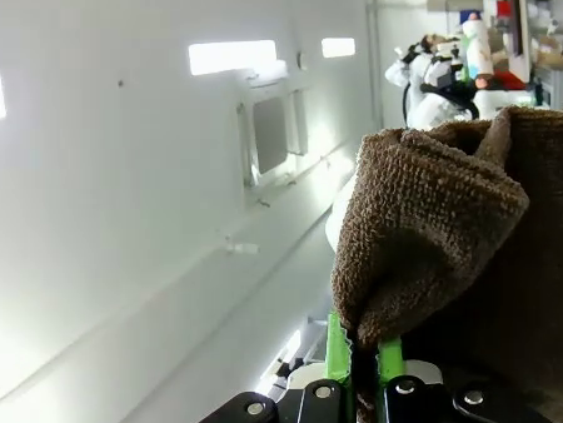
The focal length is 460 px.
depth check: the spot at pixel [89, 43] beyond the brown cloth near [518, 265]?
Yep
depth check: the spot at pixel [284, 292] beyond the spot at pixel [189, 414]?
Yep
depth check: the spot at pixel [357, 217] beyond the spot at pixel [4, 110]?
Nope
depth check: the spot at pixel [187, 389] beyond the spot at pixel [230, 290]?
Nope
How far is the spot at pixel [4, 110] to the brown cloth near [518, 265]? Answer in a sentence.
Between the spot at pixel [4, 110] and the brown cloth near [518, 265], the distance is 1.79 m.
